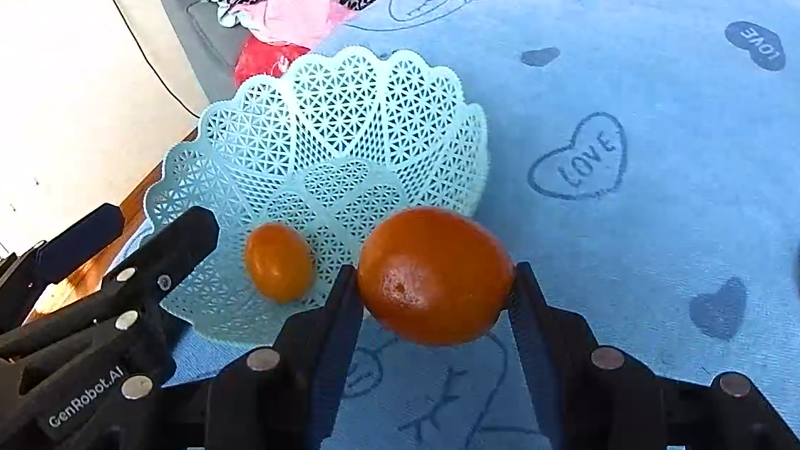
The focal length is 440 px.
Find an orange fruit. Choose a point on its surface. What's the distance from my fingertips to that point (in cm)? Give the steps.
Where the fingertips would meet: pixel (438, 283), depth ~ 12.9 cm
Orange fruit: pixel (433, 273), depth ~ 9.9 cm
Forward = object depth - fingertip depth = 9.9 - 12.9 = -3.0 cm
Right of the fingertips ~ -0.2 cm
Down from the fingertips ~ -1.1 cm
Distance = sqrt(forward**2 + right**2 + down**2) = sqrt((-3.0)**2 + (-0.2)**2 + (-1.1)**2) = 3.2 cm
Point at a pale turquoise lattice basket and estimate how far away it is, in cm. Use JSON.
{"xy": [326, 147], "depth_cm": 31.2}
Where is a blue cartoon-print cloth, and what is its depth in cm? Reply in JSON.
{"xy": [702, 125], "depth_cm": 26.3}
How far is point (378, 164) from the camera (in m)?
0.298
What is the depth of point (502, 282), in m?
0.103
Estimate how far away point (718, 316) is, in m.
0.174
